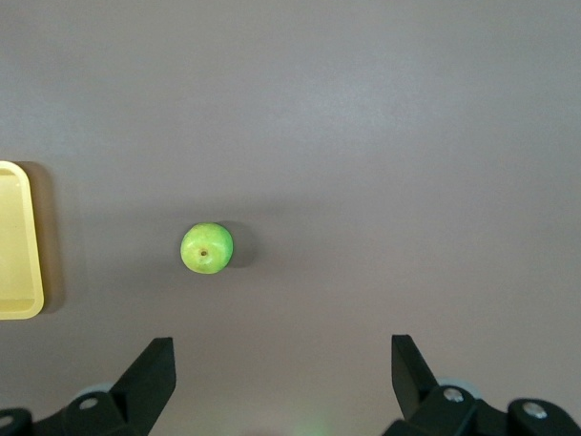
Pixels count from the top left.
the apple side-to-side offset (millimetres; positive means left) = +141
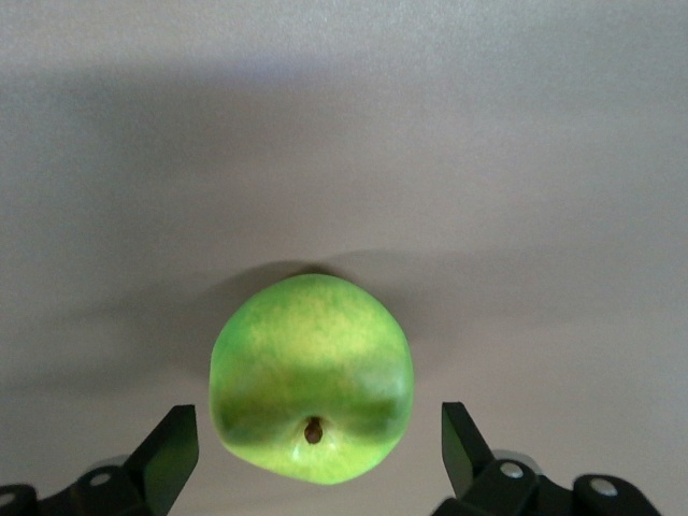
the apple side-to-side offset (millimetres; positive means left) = +1
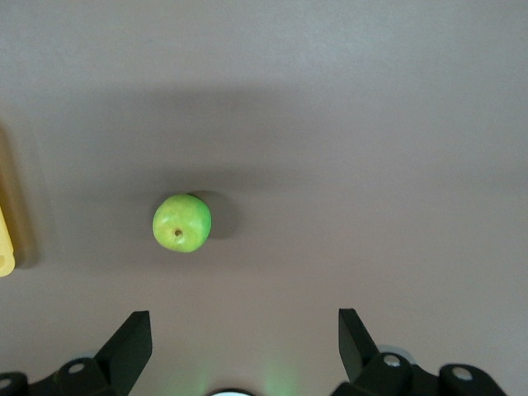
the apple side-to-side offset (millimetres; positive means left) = +98
